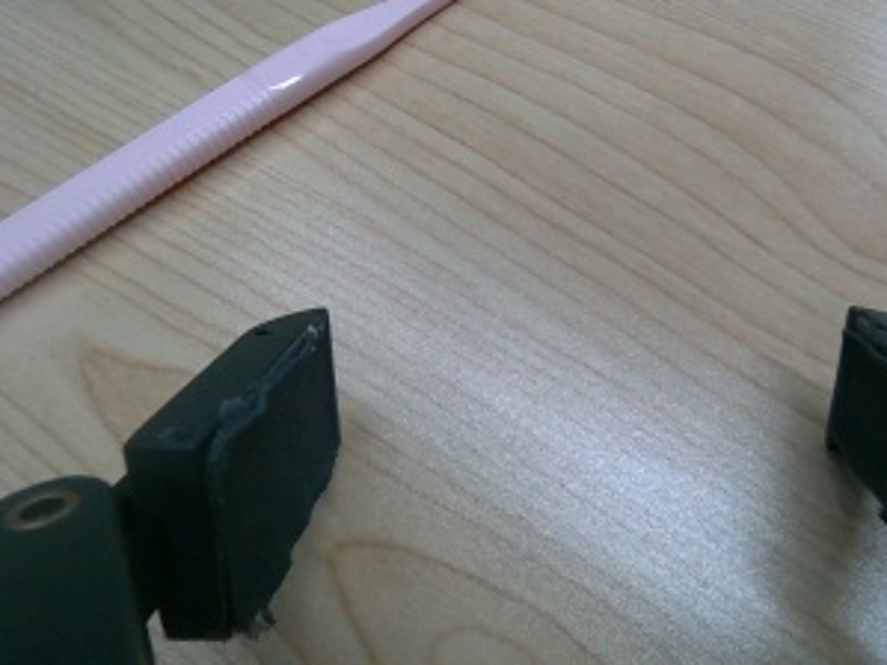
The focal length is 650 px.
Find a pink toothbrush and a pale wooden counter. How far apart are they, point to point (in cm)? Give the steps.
Pink toothbrush: at (200, 120), depth: about 13.1 cm
Pale wooden counter: at (731, 176), depth: about 13.0 cm
Difference in the image plane: about 10.8 cm
Depth difference = 13.1 - 13.0 = 0.1 cm
Straight-line distance = sqrt(difference in the image plane^2 + depth difference^2) = sqrt(10.8^2 + 0.1^2) = 10.8 cm
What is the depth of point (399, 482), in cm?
10.1
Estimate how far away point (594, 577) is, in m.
0.09
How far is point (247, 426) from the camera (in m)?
0.07
